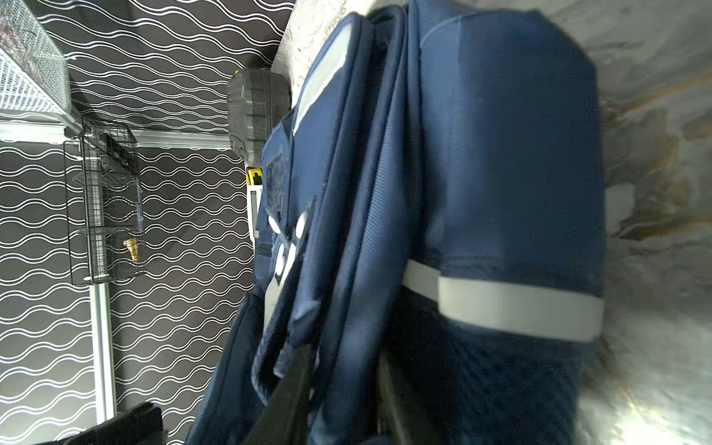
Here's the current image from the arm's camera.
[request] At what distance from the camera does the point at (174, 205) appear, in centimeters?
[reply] 77.8 centimeters
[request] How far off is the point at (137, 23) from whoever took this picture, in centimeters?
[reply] 41.1 centimeters
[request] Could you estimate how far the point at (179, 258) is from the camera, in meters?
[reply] 0.768 meters
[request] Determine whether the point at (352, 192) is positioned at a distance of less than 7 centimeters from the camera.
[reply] no
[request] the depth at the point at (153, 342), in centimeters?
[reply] 71.6 centimeters
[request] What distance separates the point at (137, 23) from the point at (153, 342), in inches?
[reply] 28.9 inches
